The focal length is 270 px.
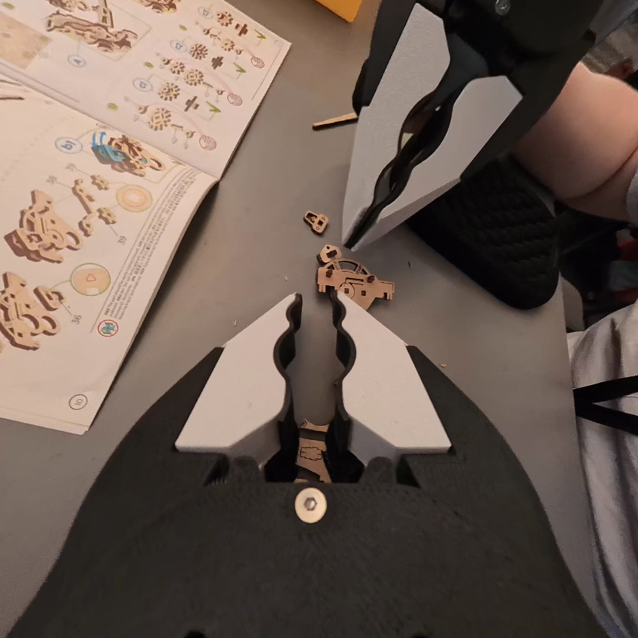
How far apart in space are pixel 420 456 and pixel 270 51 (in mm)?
290

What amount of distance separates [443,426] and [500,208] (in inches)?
9.68

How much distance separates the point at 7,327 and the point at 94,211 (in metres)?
0.06

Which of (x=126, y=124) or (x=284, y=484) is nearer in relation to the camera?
(x=284, y=484)

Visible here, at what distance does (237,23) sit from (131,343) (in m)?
0.25

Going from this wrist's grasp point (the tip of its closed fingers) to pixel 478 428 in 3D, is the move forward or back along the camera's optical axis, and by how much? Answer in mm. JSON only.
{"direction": "back", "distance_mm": 85}

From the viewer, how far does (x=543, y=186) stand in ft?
1.03

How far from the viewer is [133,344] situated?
130mm

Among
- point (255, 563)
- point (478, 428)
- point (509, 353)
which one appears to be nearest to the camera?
point (255, 563)

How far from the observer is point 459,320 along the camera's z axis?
0.21 meters

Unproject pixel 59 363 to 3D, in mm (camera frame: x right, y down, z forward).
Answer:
(-112, 19, 116)

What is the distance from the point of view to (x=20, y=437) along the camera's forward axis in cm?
10.8

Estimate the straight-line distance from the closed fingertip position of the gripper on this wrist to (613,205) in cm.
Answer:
37.2

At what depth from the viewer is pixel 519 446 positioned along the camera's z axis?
20.1cm

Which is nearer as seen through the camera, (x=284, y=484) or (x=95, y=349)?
(x=284, y=484)

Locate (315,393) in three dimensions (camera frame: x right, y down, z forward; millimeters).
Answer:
(-2, 43, 155)

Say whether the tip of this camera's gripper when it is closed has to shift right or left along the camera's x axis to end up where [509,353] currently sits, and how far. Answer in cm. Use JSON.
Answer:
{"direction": "right", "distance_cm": 15.9}

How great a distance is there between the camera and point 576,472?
215mm

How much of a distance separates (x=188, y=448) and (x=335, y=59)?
31.5 centimetres

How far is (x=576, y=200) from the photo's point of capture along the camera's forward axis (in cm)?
31.9

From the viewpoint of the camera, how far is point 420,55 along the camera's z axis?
4.65 inches

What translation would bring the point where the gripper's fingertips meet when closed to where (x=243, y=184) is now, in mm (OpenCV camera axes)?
(-48, -73, 21)

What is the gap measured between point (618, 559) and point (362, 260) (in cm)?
31.2

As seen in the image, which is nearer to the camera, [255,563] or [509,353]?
[255,563]

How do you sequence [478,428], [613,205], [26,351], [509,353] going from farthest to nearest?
[613,205], [509,353], [26,351], [478,428]

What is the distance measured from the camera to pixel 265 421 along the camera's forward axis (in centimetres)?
6.9

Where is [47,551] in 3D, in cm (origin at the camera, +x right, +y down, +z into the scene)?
(-10.4, 8.9, 10.2)
